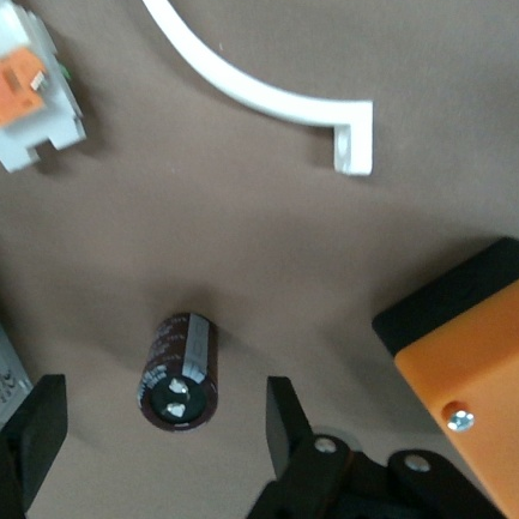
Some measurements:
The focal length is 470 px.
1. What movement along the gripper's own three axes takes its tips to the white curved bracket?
Right: 2.5 inches; up: 4.1 inches; forward: 0.2 inches
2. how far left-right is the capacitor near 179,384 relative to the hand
Right: 0.2 inches
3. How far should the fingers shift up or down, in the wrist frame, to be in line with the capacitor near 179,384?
Up: 0.4 inches
